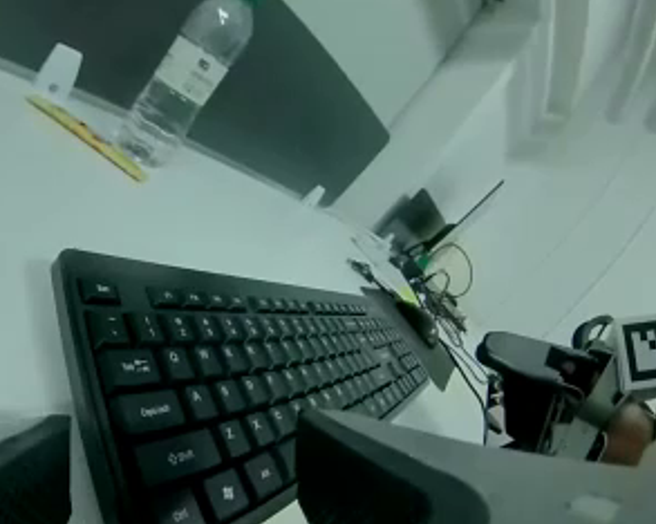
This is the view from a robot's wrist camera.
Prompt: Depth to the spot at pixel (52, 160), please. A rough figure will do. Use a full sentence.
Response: The camera sees the spot at pixel (52, 160) at a depth of 19 cm.

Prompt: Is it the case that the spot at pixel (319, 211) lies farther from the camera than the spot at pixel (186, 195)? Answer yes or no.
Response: Yes.

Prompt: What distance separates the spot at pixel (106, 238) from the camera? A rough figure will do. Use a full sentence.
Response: In camera coordinates, the spot at pixel (106, 238) has a depth of 19 cm.

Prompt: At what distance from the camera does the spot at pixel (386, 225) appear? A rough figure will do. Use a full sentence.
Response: From the lens, the spot at pixel (386, 225) is about 128 cm away.

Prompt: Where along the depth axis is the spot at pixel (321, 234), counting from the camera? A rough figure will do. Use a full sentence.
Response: From the viewpoint of this photo, the spot at pixel (321, 234) is 68 cm away.

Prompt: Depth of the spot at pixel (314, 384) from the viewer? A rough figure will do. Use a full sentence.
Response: The spot at pixel (314, 384) has a depth from the camera of 22 cm.

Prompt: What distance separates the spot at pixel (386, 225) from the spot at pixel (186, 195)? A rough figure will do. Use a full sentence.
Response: The estimated distance from the spot at pixel (186, 195) to the spot at pixel (386, 225) is 101 cm.

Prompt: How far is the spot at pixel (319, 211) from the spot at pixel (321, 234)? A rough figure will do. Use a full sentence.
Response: The straight-line distance between the spot at pixel (319, 211) and the spot at pixel (321, 234) is 17 cm.

